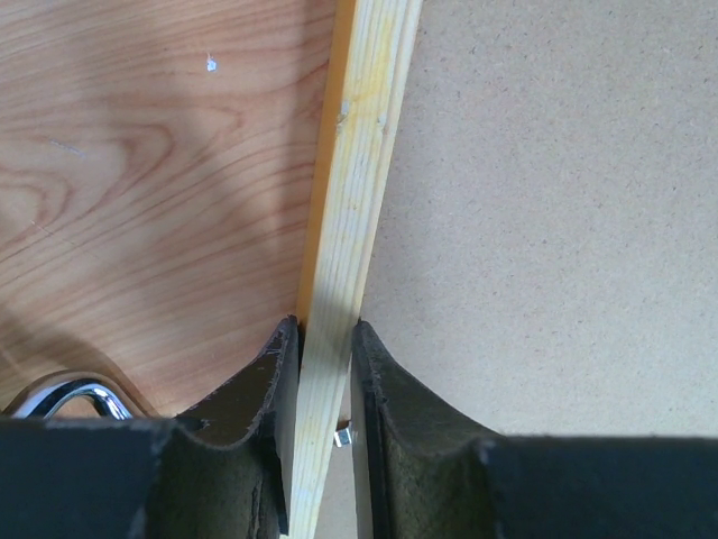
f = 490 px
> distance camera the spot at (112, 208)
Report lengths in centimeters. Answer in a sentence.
It's 12.5 centimeters away.
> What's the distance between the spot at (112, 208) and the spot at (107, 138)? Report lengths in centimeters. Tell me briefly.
Roughly 1.8 centimeters in a straight line.
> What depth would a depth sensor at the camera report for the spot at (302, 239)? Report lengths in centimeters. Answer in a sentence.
The depth is 14.4 centimeters.
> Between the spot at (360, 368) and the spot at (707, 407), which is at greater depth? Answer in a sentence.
The spot at (707, 407) is farther.
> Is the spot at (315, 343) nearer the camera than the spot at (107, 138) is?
no
